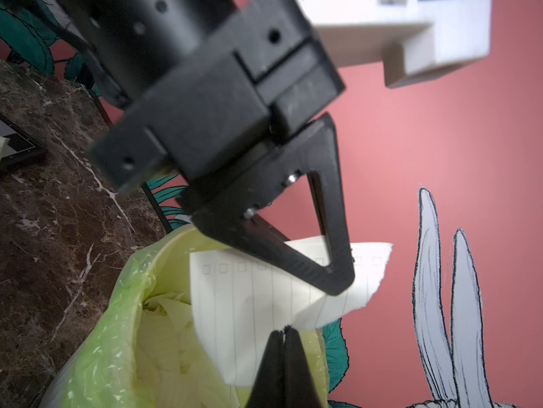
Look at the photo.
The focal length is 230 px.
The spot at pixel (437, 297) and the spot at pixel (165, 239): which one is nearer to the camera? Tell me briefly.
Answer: The nearer one is the spot at pixel (165, 239).
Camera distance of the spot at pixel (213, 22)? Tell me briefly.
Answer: Estimated at 7.7 cm.
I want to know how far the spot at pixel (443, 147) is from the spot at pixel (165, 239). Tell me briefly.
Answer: About 47.4 cm.
